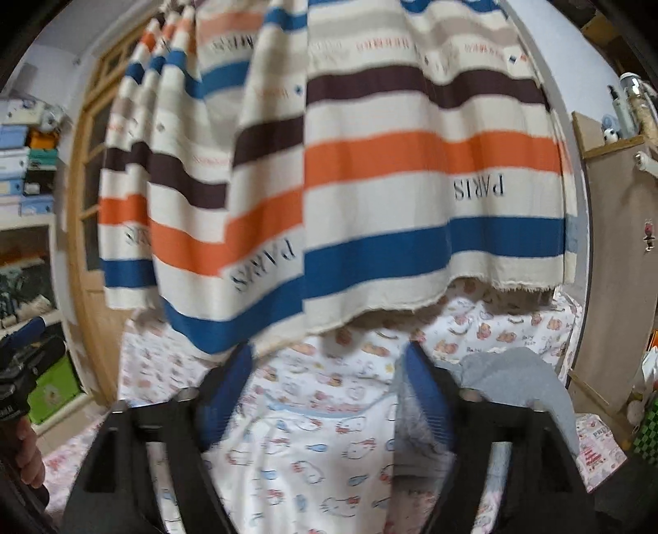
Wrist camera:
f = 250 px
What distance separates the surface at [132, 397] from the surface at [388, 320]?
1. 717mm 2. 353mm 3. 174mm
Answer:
1.
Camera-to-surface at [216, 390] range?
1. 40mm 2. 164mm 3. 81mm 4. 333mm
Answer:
3.
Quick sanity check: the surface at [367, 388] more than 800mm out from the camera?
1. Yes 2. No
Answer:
2.
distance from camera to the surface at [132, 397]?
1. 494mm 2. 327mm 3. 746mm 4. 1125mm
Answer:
1.
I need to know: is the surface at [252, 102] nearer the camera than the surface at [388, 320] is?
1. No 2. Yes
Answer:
2.
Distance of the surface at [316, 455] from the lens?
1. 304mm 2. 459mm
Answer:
1.
